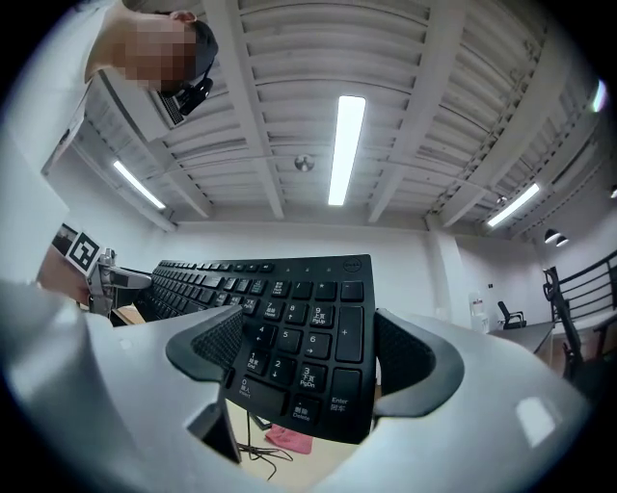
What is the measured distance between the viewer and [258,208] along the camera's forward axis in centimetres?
267.6

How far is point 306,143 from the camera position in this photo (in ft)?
5.078

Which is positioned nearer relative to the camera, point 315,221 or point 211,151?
point 211,151

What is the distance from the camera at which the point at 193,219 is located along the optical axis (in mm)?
2639

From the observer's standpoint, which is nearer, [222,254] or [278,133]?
[278,133]

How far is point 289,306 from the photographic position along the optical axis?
109mm

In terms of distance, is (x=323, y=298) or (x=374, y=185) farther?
(x=374, y=185)

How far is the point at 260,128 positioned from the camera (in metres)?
1.249

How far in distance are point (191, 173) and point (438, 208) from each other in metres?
4.573

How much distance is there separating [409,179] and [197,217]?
4.031m

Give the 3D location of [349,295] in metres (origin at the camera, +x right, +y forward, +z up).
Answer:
(0.032, 0.105, -0.041)

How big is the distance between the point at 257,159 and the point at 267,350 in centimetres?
182.2

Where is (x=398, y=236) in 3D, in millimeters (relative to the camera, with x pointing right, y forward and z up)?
(1657, 2411, 103)

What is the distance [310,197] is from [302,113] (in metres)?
1.366

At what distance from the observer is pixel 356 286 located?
0.108m

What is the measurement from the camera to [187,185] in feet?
6.372

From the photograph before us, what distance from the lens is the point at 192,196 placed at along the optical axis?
2.098 meters

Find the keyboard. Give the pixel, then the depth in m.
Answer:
[309,327], 0.098 m
